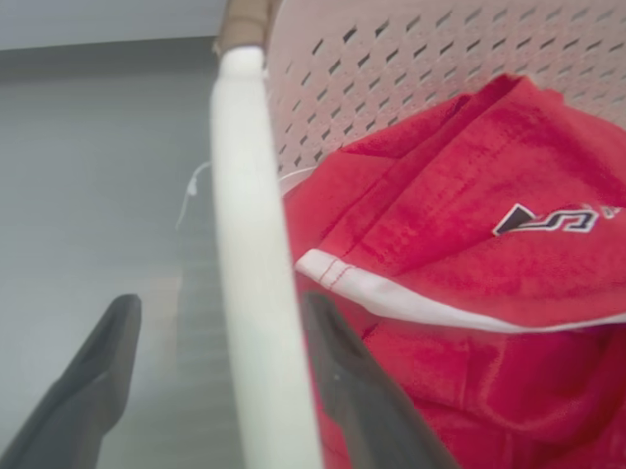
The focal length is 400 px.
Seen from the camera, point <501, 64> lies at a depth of two hundred millimetres.
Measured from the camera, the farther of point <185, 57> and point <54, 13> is point <185, 57>.
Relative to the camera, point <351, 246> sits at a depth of one hundred seventy millimetres.
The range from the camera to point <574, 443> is one hundred sixty millimetres.
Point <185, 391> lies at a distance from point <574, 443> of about one hundred seventy-three millimetres.
